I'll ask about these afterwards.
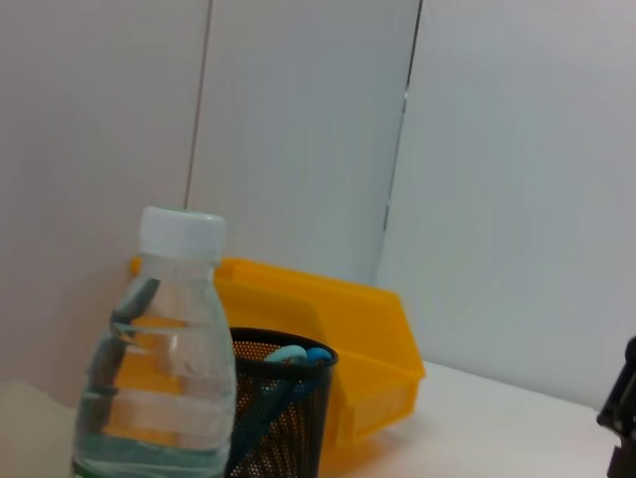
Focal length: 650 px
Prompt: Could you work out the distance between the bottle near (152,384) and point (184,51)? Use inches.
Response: 15.1

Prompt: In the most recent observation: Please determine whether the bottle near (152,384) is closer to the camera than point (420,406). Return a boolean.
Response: true

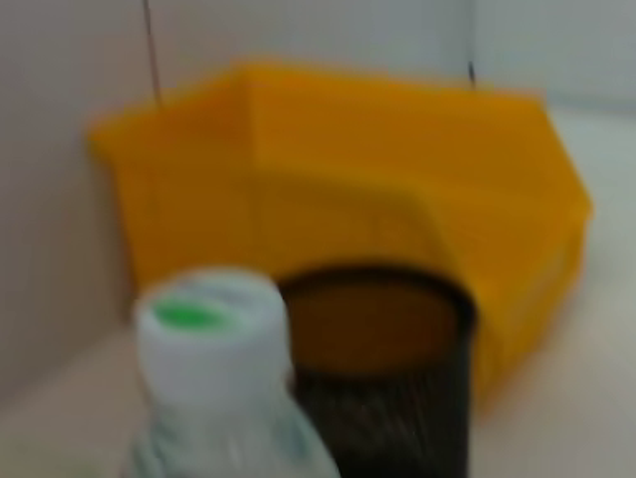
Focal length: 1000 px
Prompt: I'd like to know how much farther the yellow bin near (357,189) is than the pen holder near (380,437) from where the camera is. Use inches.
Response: 3.8

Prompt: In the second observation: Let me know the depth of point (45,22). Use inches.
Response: 18.4

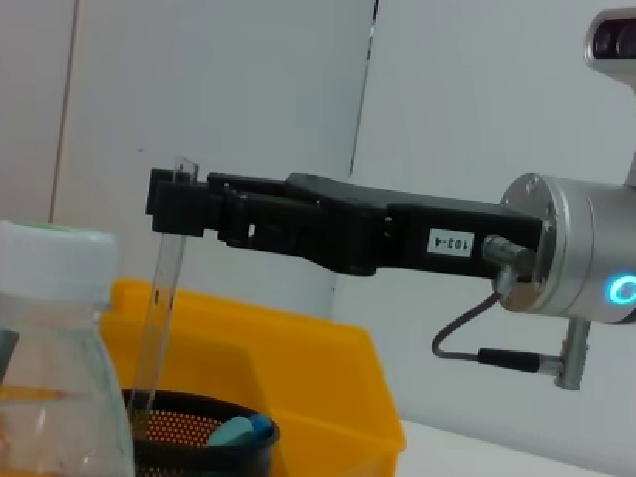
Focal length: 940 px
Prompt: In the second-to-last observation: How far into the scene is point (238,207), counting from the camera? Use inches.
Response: 18.5

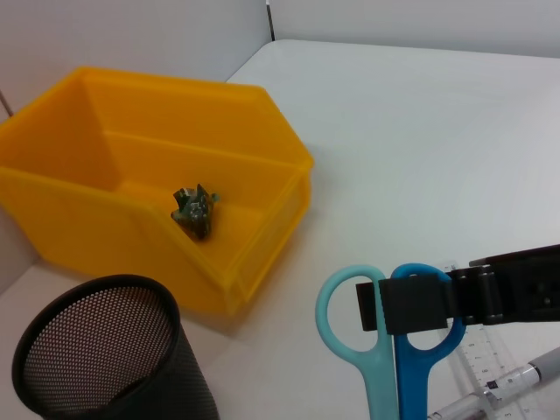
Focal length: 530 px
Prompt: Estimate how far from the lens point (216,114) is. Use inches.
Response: 16.4

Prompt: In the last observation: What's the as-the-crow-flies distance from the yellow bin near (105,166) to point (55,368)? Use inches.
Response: 9.8

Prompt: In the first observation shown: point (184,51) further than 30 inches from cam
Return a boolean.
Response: false

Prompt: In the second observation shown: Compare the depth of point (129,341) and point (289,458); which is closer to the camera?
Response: point (289,458)

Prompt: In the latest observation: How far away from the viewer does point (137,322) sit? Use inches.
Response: 12.2

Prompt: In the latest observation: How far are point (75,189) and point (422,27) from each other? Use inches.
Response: 19.0

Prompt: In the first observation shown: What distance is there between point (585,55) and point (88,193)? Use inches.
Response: 23.9

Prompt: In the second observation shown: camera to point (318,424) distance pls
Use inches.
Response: 12.9

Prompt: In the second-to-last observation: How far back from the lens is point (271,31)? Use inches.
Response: 29.6

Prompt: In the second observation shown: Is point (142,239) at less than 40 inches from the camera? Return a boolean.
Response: true

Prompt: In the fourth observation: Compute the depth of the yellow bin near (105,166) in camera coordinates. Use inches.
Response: 19.6

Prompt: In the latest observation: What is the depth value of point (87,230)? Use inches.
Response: 14.6

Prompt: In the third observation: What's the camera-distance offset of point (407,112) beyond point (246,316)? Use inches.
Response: 12.2

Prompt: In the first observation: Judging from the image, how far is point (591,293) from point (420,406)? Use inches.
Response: 10.9

